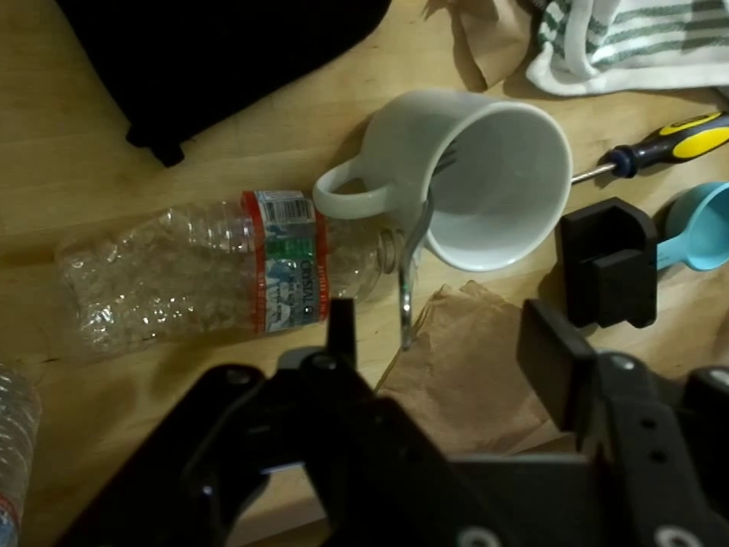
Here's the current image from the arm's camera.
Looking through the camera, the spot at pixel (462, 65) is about 13.2 inches away.
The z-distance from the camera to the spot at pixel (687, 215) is 16.8 inches.
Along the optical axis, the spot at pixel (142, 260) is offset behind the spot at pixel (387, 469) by 7.2 inches.
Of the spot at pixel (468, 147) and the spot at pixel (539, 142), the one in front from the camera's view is the spot at pixel (539, 142).
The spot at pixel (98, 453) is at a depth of 13.6 inches.
